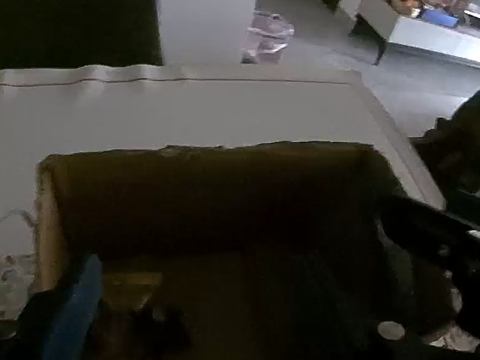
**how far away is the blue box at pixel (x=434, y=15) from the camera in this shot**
about 182.6 cm

